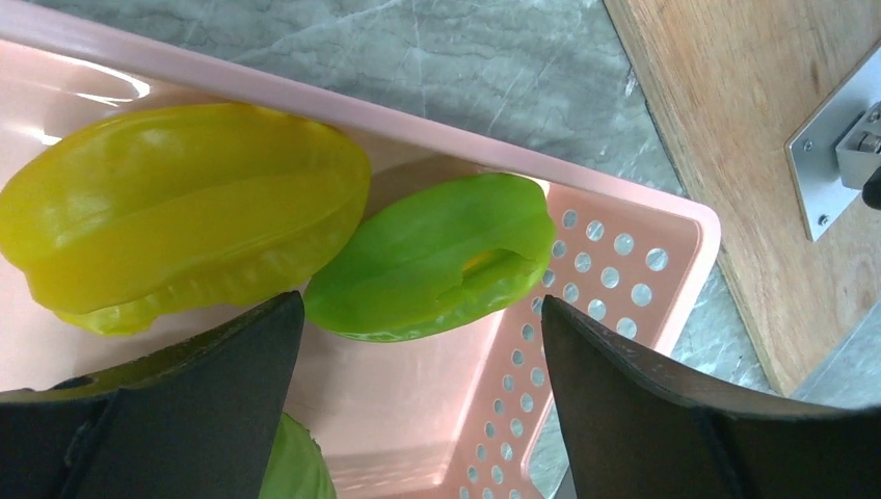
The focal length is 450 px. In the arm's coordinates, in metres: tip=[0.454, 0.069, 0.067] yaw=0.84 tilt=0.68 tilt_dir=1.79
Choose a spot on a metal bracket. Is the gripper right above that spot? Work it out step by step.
Metal bracket: pixel (836, 124)
Spot straight below the gripper: (420, 304)
Gap right in the image ~ 0.292 m
Gap up in the image ~ 0.051 m
Image right, in the arm's axes = (cos(yaw), sin(yaw)) = (cos(0.84), sin(0.84)) = (0.667, 0.745)
Image up, in the arm's axes = (-sin(yaw), cos(yaw)) = (-0.745, 0.667)
Move = gap right * image right + gap up * image up = 0.292 * (0.667, 0.745) + 0.051 * (-0.745, 0.667) = (0.157, 0.252) m
Target = tip + move = (0.454, 0.069) + (0.157, 0.252) = (0.611, 0.321) m
Distance to move = sqrt(0.157**2 + 0.252**2) = 0.297 m
Lined up (within 0.02 m)? 0.297 >= 0.02, so no
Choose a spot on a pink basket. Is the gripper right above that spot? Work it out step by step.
Pink basket: pixel (423, 411)
Spot straight below the gripper: (420, 304)
Gap right in the image ~ 0.024 m
Gap up in the image ~ -0.093 m
Image right, in the arm's axes = (cos(yaw), sin(yaw)) = (cos(0.84), sin(0.84)) = (0.667, 0.745)
Image up, in the arm's axes = (-sin(yaw), cos(yaw)) = (-0.745, 0.667)
Move = gap right * image right + gap up * image up = 0.024 * (0.667, 0.745) + (-0.093) * (-0.745, 0.667) = (0.085, -0.044) m
Target = tip + move = (0.454, 0.069) + (0.085, -0.044) = (0.539, 0.025) m
Distance to move = sqrt(0.085**2 + (-0.044)**2) = 0.096 m
Lined up (within 0.02 m)? 0.096 >= 0.02, so no
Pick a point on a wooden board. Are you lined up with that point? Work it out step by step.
Wooden board: pixel (742, 61)
Spot straight below the gripper: (420, 304)
Gap right in the image ~ 0.192 m
Gap up in the image ~ 0.084 m
Image right, in the arm's axes = (cos(yaw), sin(yaw)) = (cos(0.84), sin(0.84)) = (0.667, 0.745)
Image up, in the arm's axes = (-sin(yaw), cos(yaw)) = (-0.745, 0.667)
Move = gap right * image right + gap up * image up = 0.192 * (0.667, 0.745) + 0.084 * (-0.745, 0.667) = (0.065, 0.199) m
Target = tip + move = (0.454, 0.069) + (0.065, 0.199) = (0.519, 0.268) m
Distance to move = sqrt(0.065**2 + 0.199**2) = 0.209 m
Lined up (within 0.02 m)? 0.209 >= 0.02, so no
